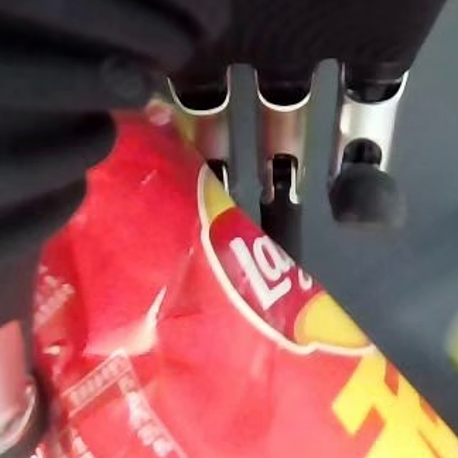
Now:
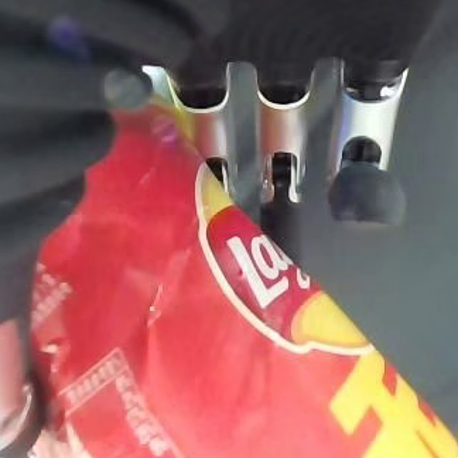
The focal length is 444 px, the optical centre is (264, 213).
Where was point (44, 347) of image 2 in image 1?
moved
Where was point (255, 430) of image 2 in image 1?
moved
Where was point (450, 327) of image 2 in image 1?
[453, 227]
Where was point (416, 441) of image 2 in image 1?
on the gripper
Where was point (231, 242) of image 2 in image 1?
moved
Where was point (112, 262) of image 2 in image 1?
moved
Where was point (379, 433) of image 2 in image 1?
moved
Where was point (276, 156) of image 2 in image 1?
on the gripper
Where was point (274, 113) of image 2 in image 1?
moved
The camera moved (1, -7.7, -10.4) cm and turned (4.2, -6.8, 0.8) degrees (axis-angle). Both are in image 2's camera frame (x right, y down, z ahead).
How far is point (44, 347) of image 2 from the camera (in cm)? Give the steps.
Same point in image 1: it moved, so can't triangulate
Depth by eye: about 9.3 cm
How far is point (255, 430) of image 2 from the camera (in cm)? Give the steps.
Same point in image 1: it moved, so can't triangulate
Depth by eye: about 8.7 cm
